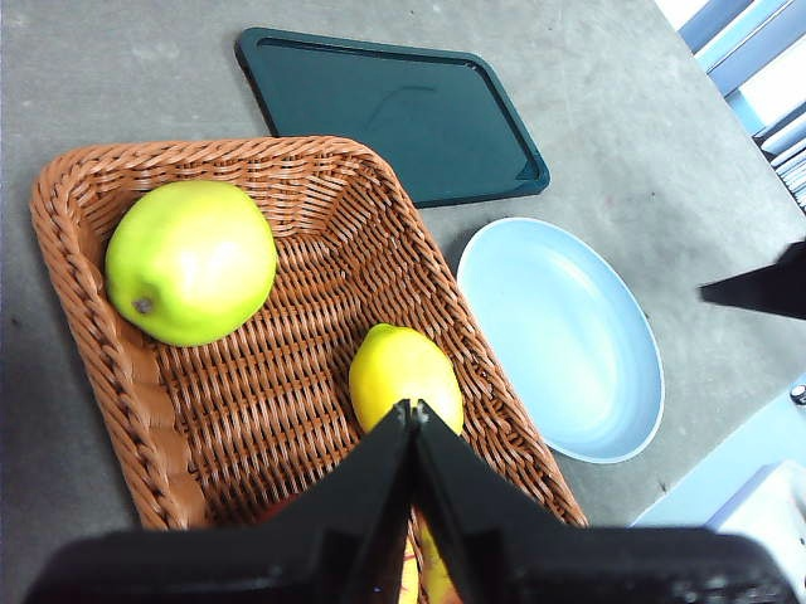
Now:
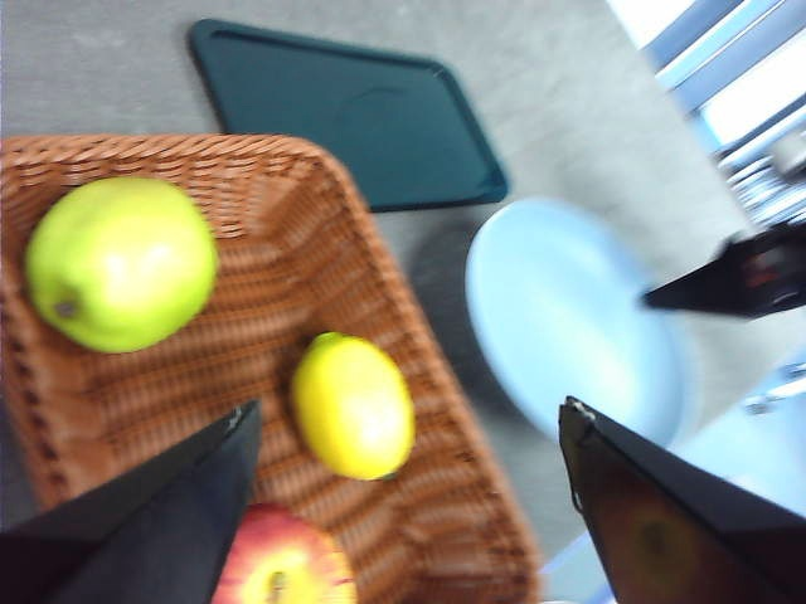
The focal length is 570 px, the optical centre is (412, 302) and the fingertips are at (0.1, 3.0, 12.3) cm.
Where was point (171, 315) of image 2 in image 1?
[238, 309]
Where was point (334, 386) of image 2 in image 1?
[392, 375]
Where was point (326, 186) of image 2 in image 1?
[374, 183]
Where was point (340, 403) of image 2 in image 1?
[398, 391]
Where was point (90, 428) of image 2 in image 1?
[168, 417]
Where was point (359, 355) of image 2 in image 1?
[414, 345]
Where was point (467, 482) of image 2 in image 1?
[522, 466]
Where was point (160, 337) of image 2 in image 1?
[228, 331]
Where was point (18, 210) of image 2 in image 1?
[95, 215]
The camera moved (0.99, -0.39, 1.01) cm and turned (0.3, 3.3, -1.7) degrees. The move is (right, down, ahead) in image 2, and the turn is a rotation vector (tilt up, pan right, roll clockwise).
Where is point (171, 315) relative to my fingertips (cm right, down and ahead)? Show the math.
Same point in image 1: (238, 309)
Lens distortion: small
Corrected for the turn = (238, 309) rotated by (-0.3, -3.3, 1.7) degrees = (201, 306)
Shift in x = 201 − 171 = 30 px
Pixels from centre = 201 − 412 = -211 px
Depth = (focal length × move right − pixels from centre × move ahead) / shift = (570 × 0.99 − (-211) × 1.01) / 30 = (564.3 − (-213.11)) / 30 = 777.41 / 30 = 25.9 cm
Right of the camera = (x − centre x) × depth / focal length = (171 − 412) × 25.9 / 570 = -11.0 cm
Down from the camera = (y − centre y) × depth / focal length = (315 − 302) × 25.9 / 570 = 0.6 cm
From the fingertips = (right, down, depth) − fingertips = (-11.0, 0.6, 25.9) − (0.1, 3.0, 12.3) = (-11.1, -2.4, 13.6) cm
Would the fingertips close on that exact spot? no
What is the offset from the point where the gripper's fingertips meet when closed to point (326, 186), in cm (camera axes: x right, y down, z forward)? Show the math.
Same point in image 1: (374, 183)
Lens distortion: small
Corrected for the turn = (374, 183) rotated by (-0.3, -3.3, 1.7) degrees = (344, 184)
Shift in x = 344 − 326 = 18 px
Pixels from centre = 344 − 412 = -68 px
Depth = (focal length × move right − pixels from centre × move ahead) / shift = (570 × 0.99 − (-68) × 1.01) / 18 = (564.3 − (-68.68)) / 18 = 632.98 / 18 = 35.2 cm
Right of the camera = (x − centre x) × depth / focal length = (326 − 412) × 35.2 / 570 = -5.3 cm
Down from the camera = (y − centre y) × depth / focal length = (186 − 302) × 35.2 / 570 = -7.2 cm
From the fingertips = (right, down, depth) − fingertips = (-5.3, -7.2, 35.2) − (0.1, 3.0, 12.3) = (-5.4, -10.2, 22.9) cm
Would the fingertips close on that exact spot? no
